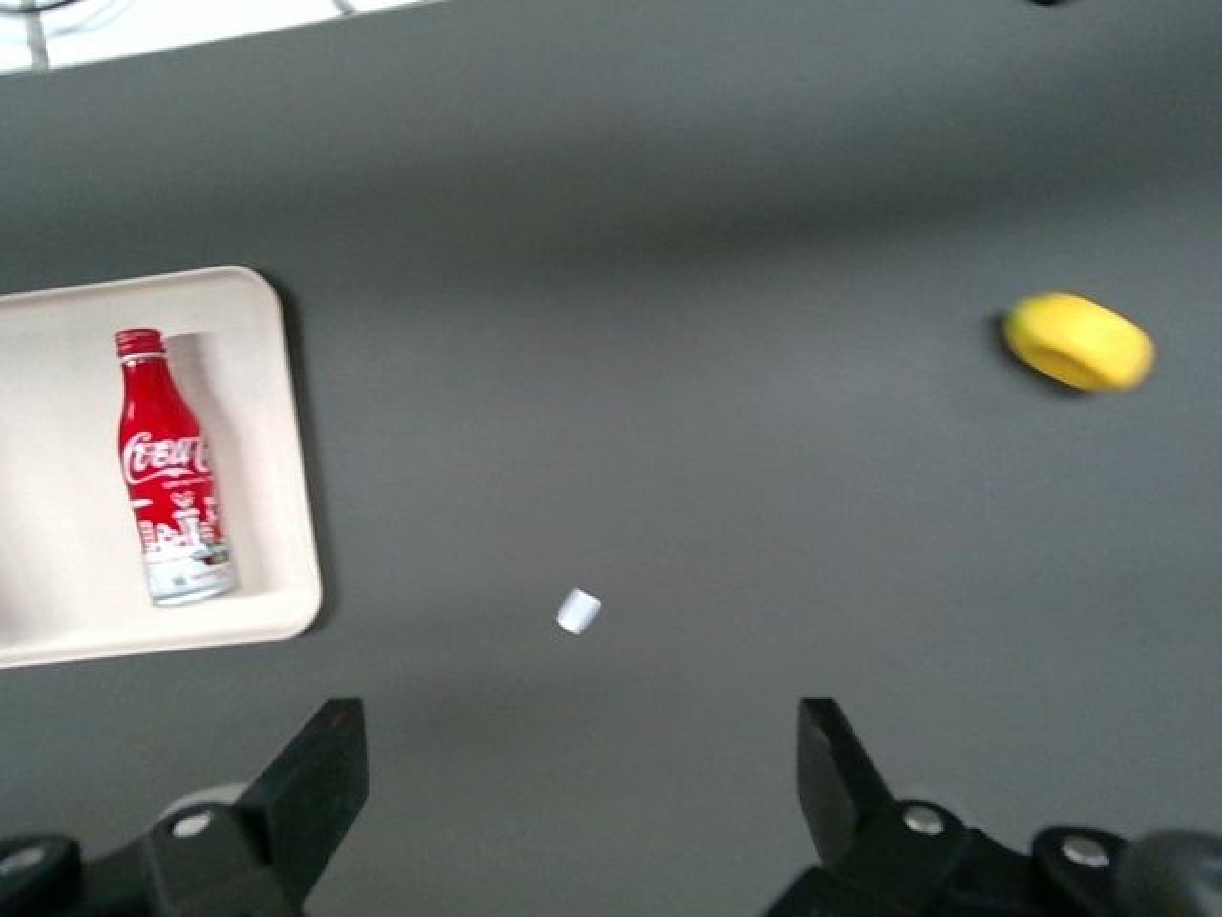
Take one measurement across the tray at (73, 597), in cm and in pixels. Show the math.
Real size ≈ 27.1 cm
Edges: (125, 281), (163, 650)
Size in pixels = √((163 - 125)² + (650 - 281)²) = 371 px
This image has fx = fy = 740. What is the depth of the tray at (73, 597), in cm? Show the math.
Depth = focal length × real size / size in pixels = 740 × 27.1 / 371 = 54.1 cm
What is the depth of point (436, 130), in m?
0.51
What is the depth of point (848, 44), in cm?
49.5
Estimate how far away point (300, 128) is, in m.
0.52
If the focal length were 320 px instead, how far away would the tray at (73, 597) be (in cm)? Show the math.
Depth = focal length × real size / size in pixels = 320 × 27.1 / 371 = 23.4 cm
